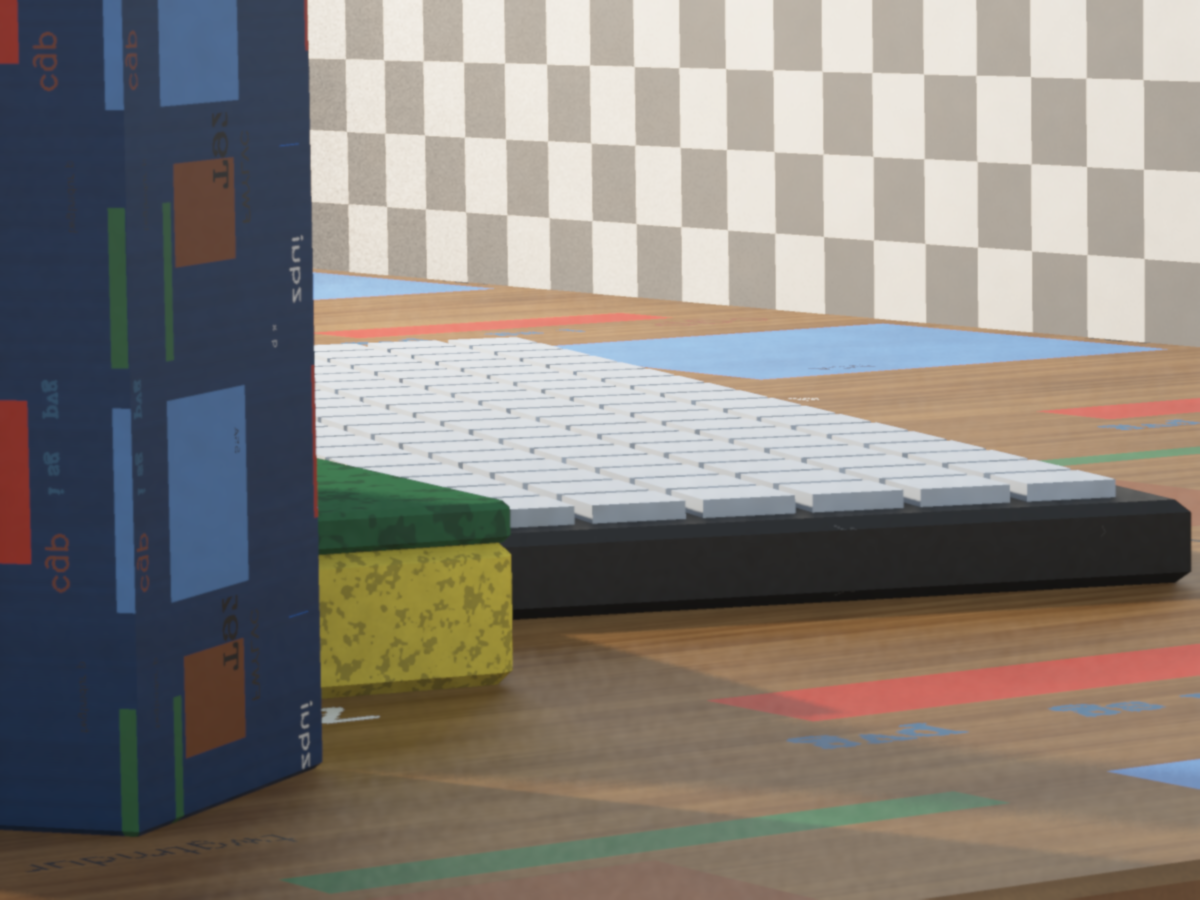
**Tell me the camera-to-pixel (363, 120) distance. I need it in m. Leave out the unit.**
1.695

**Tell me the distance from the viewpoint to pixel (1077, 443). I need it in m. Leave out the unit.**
1.122

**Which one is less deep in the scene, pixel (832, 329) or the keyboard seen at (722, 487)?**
keyboard seen at (722, 487)

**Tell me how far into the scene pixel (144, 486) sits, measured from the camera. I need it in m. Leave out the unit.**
0.651

